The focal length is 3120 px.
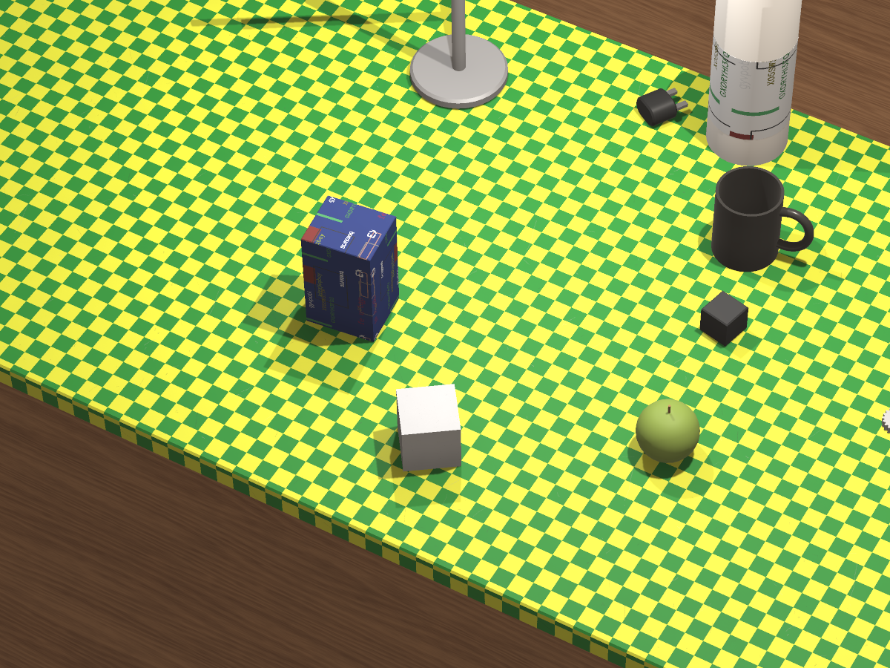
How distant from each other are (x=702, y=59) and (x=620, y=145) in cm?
112.8

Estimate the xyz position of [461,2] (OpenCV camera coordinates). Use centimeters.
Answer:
(1.8, -35.4, 333.2)

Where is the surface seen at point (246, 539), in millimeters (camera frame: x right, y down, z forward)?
(-249, 258, 3909)

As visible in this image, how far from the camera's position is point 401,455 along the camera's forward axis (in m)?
3.070

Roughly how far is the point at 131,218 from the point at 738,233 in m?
0.640

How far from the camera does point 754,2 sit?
3153 mm

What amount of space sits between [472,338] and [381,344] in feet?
0.306

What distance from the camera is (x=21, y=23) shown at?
348.7 cm

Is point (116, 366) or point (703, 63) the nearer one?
point (116, 366)

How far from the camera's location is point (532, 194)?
330.8 centimetres

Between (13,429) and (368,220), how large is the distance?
105.9cm

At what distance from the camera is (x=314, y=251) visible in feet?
10.194

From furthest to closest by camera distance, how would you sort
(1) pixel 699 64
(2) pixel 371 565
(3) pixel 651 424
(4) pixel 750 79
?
(1) pixel 699 64 → (2) pixel 371 565 → (4) pixel 750 79 → (3) pixel 651 424

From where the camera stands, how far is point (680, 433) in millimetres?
3032

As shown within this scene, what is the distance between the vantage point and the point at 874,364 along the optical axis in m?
3.150

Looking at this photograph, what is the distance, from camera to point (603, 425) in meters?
3.104

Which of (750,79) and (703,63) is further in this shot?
(703,63)
